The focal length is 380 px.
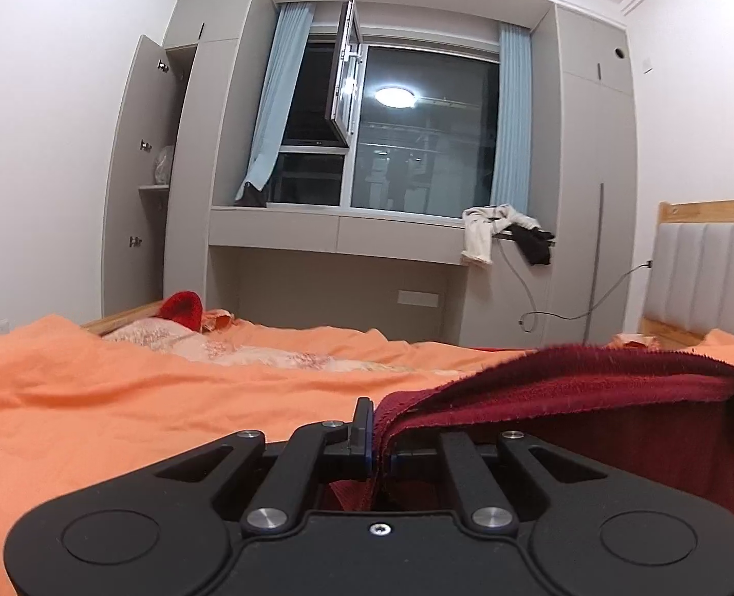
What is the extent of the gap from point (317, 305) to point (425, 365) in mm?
1353

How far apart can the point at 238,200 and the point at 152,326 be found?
1286mm

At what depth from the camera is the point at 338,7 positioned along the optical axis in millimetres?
2197

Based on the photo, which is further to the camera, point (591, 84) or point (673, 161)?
point (591, 84)

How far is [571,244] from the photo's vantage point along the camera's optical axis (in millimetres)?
1848

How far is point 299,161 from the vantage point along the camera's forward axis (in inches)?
101.31

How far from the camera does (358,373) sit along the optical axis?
74.6 centimetres

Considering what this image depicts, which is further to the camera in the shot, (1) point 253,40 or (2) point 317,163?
(2) point 317,163

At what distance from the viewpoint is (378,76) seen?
2.54 meters

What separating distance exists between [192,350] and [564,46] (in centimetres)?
244.4

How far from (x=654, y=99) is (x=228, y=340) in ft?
8.20

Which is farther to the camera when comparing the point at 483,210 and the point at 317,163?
the point at 317,163

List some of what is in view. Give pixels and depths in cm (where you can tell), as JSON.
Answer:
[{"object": "red knit hat", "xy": [184, 307], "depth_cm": 129.2}, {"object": "open door", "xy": [135, 177], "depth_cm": 185.8}, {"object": "dark red knitted garment", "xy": [606, 398]}, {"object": "window", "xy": [417, 131]}, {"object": "cable", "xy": [593, 308]}, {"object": "pale patterned cloth", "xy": [211, 348], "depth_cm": 98.6}]

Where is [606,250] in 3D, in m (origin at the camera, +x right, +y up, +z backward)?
(1.328, 0.279, -1.841)

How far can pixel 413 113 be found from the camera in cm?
261.3

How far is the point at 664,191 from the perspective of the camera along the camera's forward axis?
1.55 m

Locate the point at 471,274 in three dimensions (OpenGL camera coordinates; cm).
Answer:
(52.1, 11.8, -187.9)

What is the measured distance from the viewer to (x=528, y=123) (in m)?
2.20
